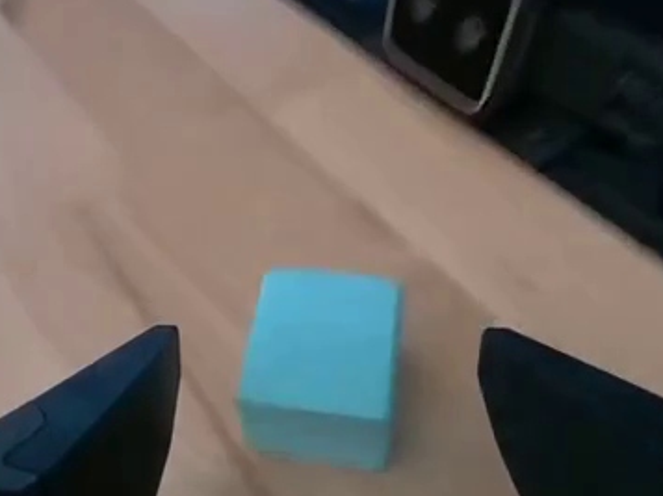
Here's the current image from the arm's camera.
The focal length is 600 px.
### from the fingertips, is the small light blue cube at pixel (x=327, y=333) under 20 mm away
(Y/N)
Y

